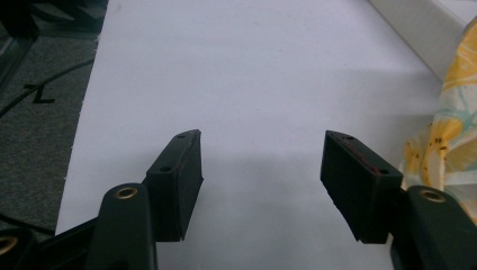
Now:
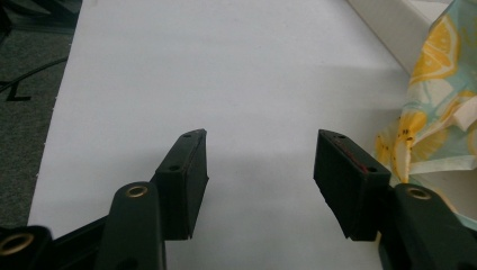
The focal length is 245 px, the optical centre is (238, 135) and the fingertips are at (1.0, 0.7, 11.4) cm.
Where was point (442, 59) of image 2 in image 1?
out of view
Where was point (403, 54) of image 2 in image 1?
[432, 57]
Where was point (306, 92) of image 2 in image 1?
[327, 96]
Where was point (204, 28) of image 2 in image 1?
[223, 31]
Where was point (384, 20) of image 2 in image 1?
[410, 22]
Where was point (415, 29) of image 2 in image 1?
[444, 31]
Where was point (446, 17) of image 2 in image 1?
out of view
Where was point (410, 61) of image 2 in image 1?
[440, 65]
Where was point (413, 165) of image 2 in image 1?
[448, 176]
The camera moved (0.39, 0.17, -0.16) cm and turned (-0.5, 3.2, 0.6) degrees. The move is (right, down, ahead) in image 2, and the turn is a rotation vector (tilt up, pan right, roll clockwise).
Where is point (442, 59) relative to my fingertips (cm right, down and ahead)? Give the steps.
In image 1: out of view, so can't triangulate
Depth: about 11.9 cm
Right of the camera = (x - centre x) * depth / focal length = (442 - 238) * 11.9 / 245 = 9.9 cm
Down from the camera = (y - centre y) * depth / focal length = (59 - 135) * 11.9 / 245 = -3.7 cm
Offset = (right, down, depth) - fingertips = (9.9, -3.7, 11.9) - (1.0, 0.7, 11.4) = (8.9, -4.4, 0.5) cm
Between the fingers? no
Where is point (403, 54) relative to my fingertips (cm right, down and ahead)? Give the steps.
In image 1: (432, 57)
Lens distortion: small
Corrected for the turn = (432, 57) rotated by (0.5, -3.2, -0.6) degrees = (410, 56)
Disparity in x = 410 - 403 = 7 px, too small to triangulate
Depth: about 21.3 cm
Right of the camera: about 14.5 cm
Down from the camera: about -7.1 cm
Offset = (right, down, depth) - fingertips = (14.5, -7.1, 21.3) - (1.0, 0.7, 11.4) = (13.5, -7.8, 9.9) cm
Between the fingers? no
